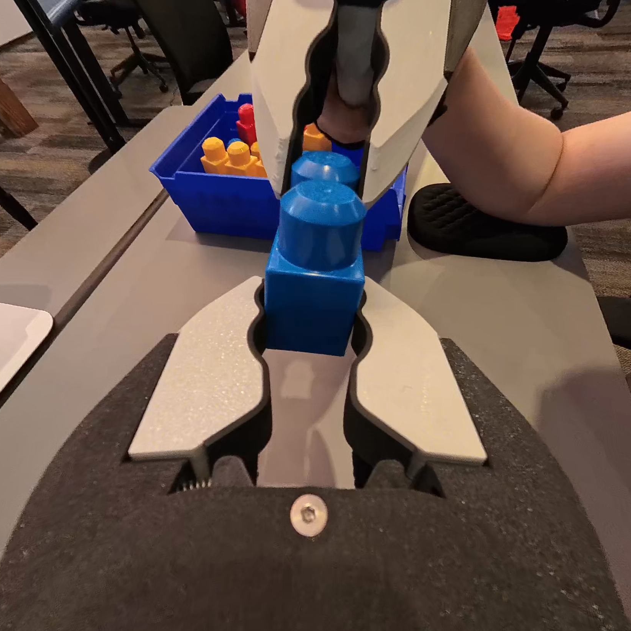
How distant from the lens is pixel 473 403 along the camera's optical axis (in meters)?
0.07

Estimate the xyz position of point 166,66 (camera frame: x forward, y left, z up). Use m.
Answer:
(2.735, 1.384, 2.332)

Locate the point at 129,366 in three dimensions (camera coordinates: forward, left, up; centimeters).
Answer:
(32.4, 19.4, -5.3)

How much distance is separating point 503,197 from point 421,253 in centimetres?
10.3

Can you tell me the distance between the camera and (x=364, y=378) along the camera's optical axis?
80 mm

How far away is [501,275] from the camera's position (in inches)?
14.12

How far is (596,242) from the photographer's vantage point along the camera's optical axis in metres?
1.28

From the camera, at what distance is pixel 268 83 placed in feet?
0.38

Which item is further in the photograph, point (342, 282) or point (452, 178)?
point (452, 178)

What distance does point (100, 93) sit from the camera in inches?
77.67

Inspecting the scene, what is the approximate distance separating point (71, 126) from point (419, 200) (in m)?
3.00

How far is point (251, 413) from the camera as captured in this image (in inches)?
2.79

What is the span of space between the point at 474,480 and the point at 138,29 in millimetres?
3398

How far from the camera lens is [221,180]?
1.092 feet

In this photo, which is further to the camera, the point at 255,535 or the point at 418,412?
the point at 418,412

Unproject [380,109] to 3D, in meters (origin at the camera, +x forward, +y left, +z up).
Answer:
(0.110, -0.024, 0.077)

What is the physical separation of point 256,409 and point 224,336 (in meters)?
0.03

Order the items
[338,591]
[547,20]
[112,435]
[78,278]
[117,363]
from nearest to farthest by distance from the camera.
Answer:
[338,591] < [112,435] < [117,363] < [78,278] < [547,20]

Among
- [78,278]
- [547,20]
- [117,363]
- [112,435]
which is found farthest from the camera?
[547,20]

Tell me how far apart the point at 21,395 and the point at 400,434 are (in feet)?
1.32

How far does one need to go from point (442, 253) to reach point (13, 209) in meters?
1.00

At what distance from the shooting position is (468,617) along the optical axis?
0.04m

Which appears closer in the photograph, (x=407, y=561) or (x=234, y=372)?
(x=407, y=561)
